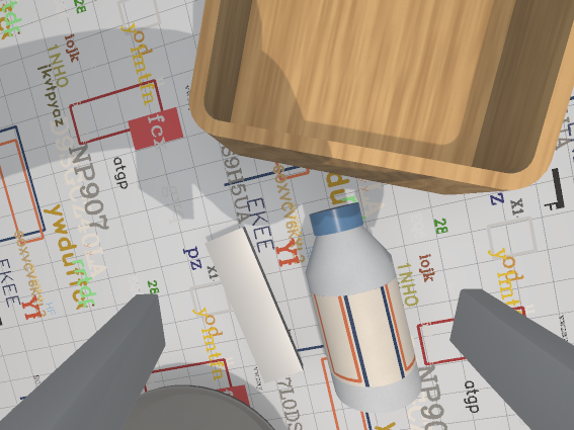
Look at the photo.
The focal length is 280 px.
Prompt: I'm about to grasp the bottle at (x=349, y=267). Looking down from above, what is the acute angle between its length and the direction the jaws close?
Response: 76 deg

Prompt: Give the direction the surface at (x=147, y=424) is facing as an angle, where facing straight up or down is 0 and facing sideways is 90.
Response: 0 deg

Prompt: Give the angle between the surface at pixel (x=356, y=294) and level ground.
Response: 3 deg

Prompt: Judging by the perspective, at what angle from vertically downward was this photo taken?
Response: 4 deg

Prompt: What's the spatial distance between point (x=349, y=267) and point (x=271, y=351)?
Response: 9.3 cm

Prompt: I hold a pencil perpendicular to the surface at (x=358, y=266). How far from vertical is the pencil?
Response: 30 deg

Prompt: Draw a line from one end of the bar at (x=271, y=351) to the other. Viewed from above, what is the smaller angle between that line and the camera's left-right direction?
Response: 67 deg

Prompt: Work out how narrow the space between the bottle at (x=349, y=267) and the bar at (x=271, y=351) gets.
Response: 2.3 cm

